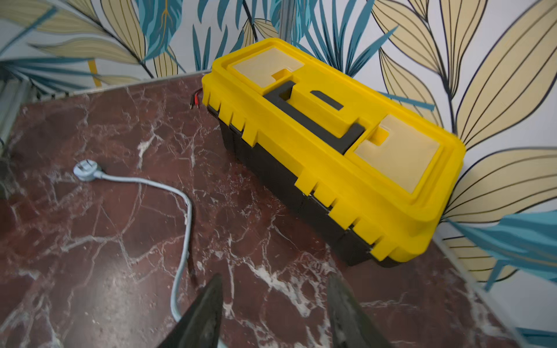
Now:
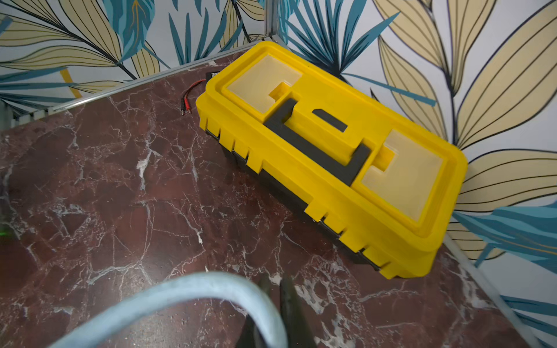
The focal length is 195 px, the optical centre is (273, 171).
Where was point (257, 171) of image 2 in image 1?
[251, 144]
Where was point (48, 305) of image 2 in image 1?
[14, 266]
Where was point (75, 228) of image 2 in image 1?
[64, 195]
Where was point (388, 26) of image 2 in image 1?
[388, 39]
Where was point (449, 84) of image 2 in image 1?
[447, 88]
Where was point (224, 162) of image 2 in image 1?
[223, 152]
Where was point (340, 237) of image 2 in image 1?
[330, 212]
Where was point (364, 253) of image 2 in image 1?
[354, 229]
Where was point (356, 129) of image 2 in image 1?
[352, 109]
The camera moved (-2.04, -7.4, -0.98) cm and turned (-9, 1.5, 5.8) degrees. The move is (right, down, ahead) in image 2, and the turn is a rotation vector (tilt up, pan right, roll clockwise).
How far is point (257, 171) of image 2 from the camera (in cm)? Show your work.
In image 1: (251, 144)
Lens distortion: small
Without the rotation = (251, 144) rotated by (9, -1.5, -5.8) degrees = (241, 114)
Disparity in y = 114 - 171 = -57 px
Pixels from centre = 114 - 171 = -57 px
Depth = (focal length * move down - pixels from centre * move ahead) / disparity = (195 * (-7.4) - (-57) * (-0.98)) / (-57) = (-1443 - 55.86) / (-57) = -1498.86 / (-57) = 26.3 cm
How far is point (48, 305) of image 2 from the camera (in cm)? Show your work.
In image 1: (14, 266)
Lens distortion: small, but non-square pixels can throw off triangulation
Depth by eye ≈ 30.8 cm
